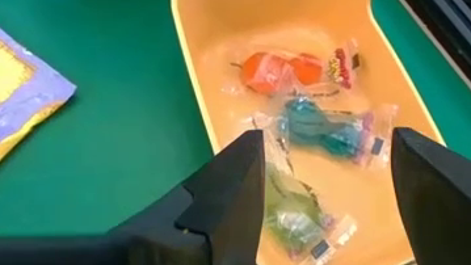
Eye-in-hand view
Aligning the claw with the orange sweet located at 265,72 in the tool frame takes 2.2 cm left and 2.2 cm down.
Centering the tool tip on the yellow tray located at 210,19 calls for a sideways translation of 5.0 cm left.
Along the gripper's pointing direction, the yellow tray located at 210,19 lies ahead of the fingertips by 12.4 cm.
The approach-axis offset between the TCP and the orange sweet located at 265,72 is 12.7 cm.
